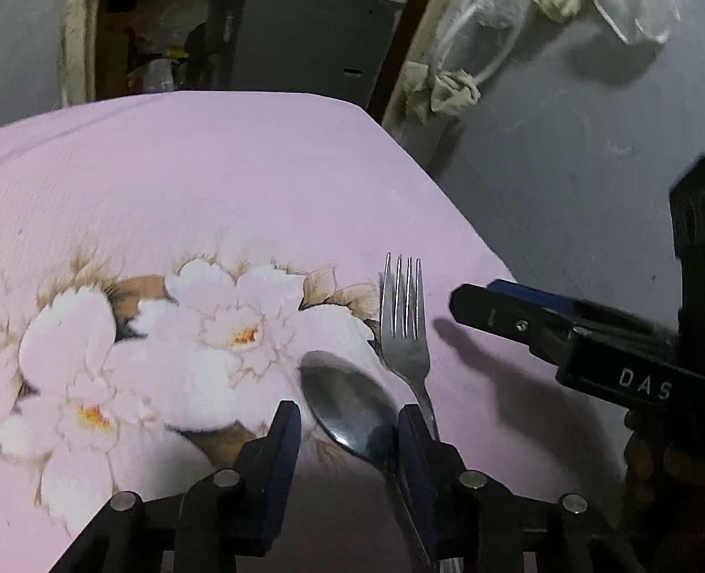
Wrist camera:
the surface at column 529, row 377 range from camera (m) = 0.169
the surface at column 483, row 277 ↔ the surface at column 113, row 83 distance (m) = 1.478
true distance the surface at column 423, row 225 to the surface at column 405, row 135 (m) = 0.665
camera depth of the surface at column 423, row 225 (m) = 0.237
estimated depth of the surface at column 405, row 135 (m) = 0.806
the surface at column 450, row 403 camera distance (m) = 0.144
